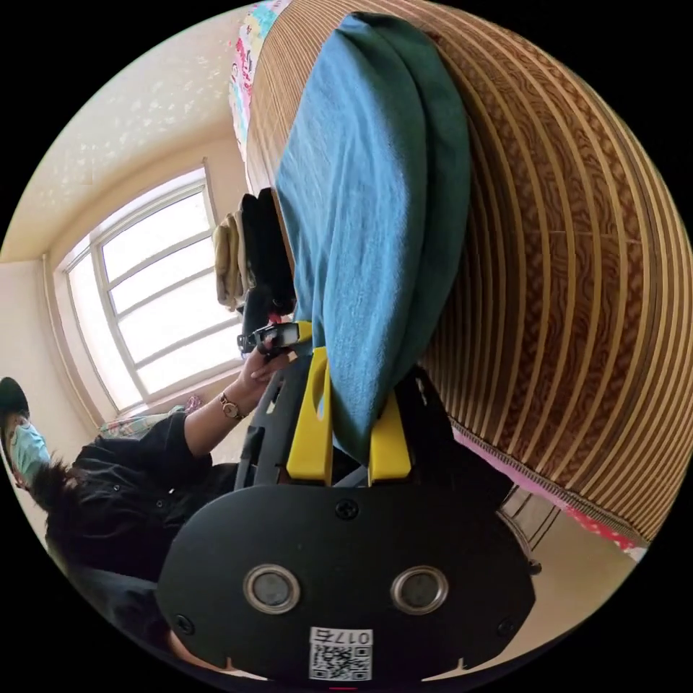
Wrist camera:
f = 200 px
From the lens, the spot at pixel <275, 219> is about 0.47 m away.
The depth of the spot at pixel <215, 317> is 1.53 m.
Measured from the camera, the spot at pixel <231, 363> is 1.63 m away.
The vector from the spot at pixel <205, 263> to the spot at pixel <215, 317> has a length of 0.48 m.
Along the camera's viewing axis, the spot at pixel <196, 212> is 1.17 m out.
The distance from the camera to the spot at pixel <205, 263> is 1.36 m.
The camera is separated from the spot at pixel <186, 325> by 1.45 m.
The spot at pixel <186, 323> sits 1.44 m from the camera.
